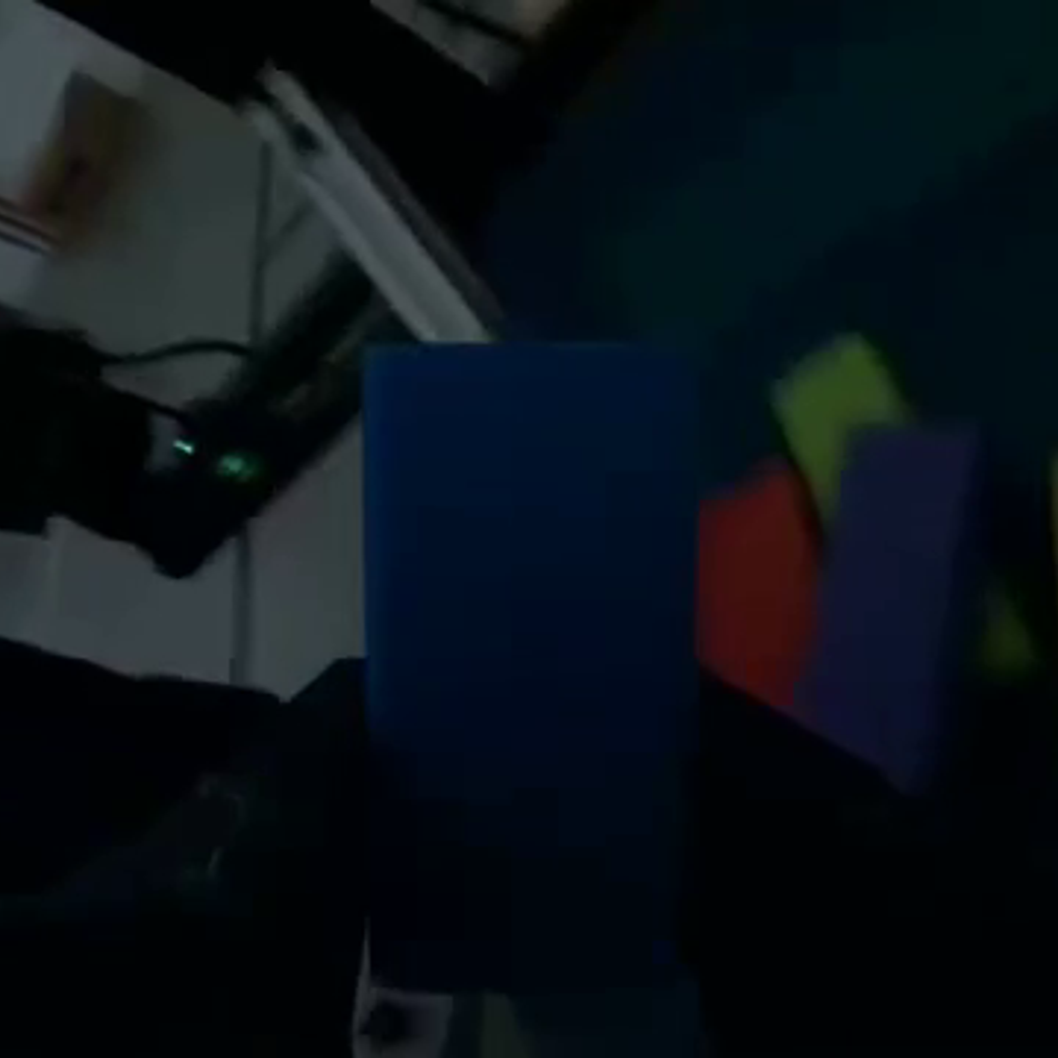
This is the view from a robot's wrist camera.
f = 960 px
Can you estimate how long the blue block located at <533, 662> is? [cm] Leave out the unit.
5.9
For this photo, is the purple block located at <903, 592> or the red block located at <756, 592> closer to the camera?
purple block
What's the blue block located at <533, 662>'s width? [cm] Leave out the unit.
3.0
